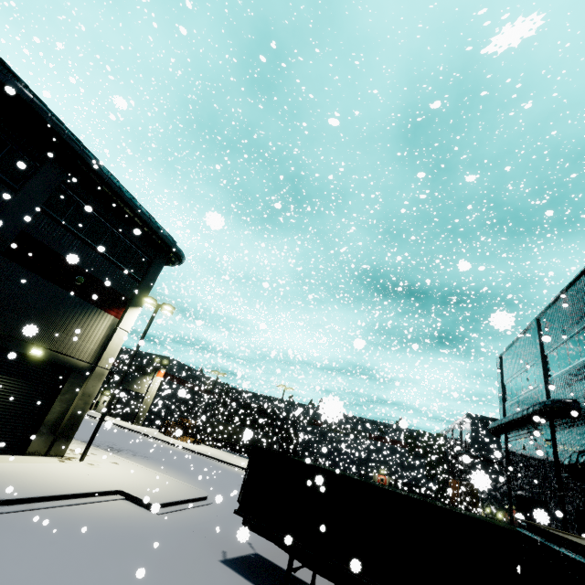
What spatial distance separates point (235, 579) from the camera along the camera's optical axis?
9078mm

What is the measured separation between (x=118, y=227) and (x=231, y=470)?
25.3 meters

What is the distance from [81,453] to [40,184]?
1568 cm

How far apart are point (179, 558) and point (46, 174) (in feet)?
56.8

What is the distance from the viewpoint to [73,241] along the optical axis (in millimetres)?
15875

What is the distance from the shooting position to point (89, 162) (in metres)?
15.0

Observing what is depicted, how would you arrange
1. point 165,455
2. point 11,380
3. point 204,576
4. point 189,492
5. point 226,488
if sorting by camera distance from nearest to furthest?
point 204,576 < point 11,380 < point 189,492 < point 226,488 < point 165,455

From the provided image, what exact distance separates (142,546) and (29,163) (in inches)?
664

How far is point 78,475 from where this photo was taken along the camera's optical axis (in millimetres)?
13758

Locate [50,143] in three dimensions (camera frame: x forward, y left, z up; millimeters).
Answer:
(13961, 11540, 7090)

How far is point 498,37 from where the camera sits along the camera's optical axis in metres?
1.05

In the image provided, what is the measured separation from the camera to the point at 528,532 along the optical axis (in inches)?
133

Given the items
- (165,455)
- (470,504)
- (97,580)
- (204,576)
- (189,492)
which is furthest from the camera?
(470,504)

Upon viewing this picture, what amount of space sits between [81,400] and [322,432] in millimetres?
49222

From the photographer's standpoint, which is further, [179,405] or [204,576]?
[179,405]

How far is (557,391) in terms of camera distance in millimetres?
16531

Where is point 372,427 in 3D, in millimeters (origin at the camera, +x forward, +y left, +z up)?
(55406, -15150, -25539)

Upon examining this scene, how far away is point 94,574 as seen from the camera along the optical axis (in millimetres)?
7441

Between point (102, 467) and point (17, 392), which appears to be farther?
point (102, 467)

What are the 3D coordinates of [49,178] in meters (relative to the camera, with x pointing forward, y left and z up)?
(14.42, 11.97, 5.61)

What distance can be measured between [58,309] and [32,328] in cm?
1649

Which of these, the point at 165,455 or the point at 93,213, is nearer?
the point at 93,213

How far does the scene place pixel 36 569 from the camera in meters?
7.00
